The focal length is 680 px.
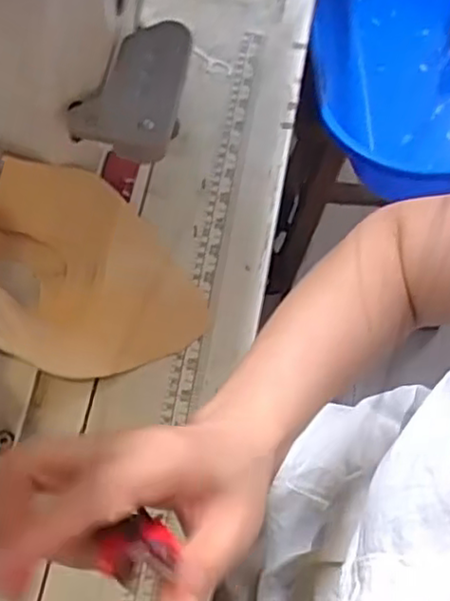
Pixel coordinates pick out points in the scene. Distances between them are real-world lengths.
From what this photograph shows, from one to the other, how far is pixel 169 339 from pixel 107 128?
0.151m

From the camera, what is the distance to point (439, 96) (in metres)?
1.140

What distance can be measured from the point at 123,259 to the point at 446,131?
2.253ft

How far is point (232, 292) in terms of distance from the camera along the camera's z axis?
1.769ft

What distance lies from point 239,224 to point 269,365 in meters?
0.221

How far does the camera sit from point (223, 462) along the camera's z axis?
0.273 m

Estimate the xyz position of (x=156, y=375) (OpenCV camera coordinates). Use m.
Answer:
(-0.051, 0.055, 0.502)

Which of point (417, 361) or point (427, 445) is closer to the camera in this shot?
point (427, 445)

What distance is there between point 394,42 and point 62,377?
2.786 ft

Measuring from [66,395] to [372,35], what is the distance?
2.683 feet

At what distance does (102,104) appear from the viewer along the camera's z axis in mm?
495

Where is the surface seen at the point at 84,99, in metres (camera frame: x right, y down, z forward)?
(-0.096, -0.136, 0.495)

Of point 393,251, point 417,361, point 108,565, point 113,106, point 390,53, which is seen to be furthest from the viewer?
point 390,53

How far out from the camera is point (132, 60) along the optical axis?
1.714ft

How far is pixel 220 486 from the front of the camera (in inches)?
10.46

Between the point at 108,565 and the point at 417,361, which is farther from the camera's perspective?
the point at 417,361

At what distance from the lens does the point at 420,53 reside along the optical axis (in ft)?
3.598

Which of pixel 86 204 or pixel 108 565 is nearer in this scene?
pixel 108 565

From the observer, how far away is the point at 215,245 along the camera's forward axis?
1.848 ft

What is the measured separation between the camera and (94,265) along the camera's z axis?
1.776ft

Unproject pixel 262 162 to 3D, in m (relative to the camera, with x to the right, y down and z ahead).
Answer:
(0.032, -0.117, 0.608)

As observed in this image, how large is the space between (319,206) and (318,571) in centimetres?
77.3

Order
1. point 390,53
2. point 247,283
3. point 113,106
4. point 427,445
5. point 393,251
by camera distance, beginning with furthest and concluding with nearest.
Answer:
point 390,53 → point 247,283 → point 113,106 → point 393,251 → point 427,445
